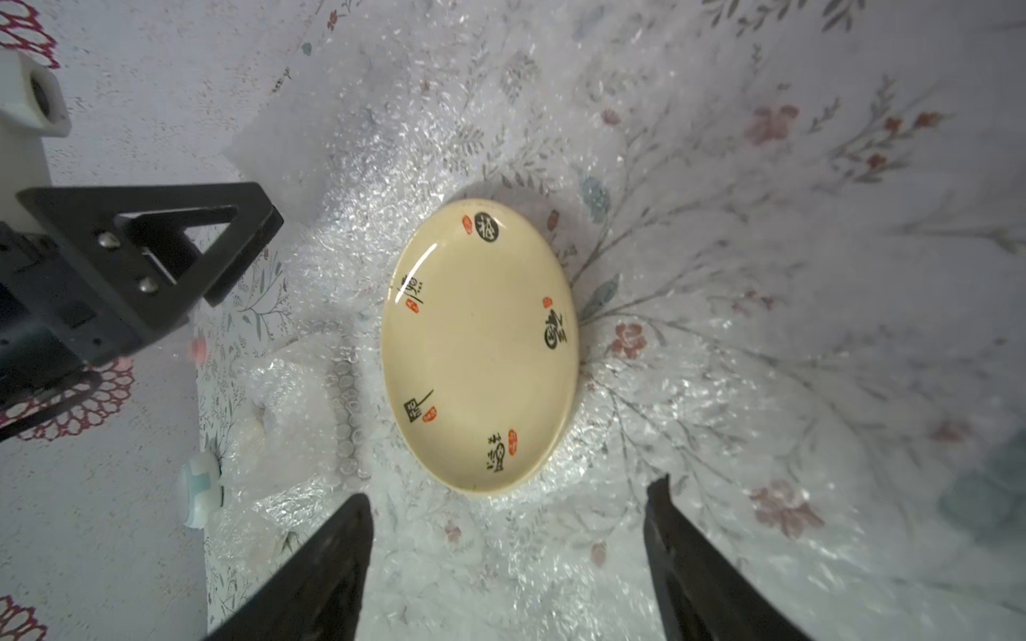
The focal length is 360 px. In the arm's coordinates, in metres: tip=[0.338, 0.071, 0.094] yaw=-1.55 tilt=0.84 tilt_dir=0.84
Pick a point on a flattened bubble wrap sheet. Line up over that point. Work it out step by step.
Flattened bubble wrap sheet: pixel (693, 411)
Going straight down, the gripper lands at: (629, 447)
Error right in the picture ~ 0.027 m
Error up in the picture ~ 0.018 m
Picture right, in the arm's axes = (cos(yaw), sin(yaw)) = (cos(-1.55), sin(-1.55)) = (0.021, -1.000)
Picture up, in the arm's axes = (-sin(yaw), cos(yaw)) = (1.000, 0.021)
Move = error right * picture right + error up * picture up = 0.027 * (0.021, -1.000) + 0.018 * (1.000, 0.021) = (0.019, -0.027) m
Goal = tip + move = (0.338, 0.071) + (0.019, -0.027) = (0.357, 0.044) m
Length of the move = sqrt(0.019**2 + (-0.027)**2) = 0.033 m
Lined up already (within 0.02 m)? 0.033 >= 0.02, so no
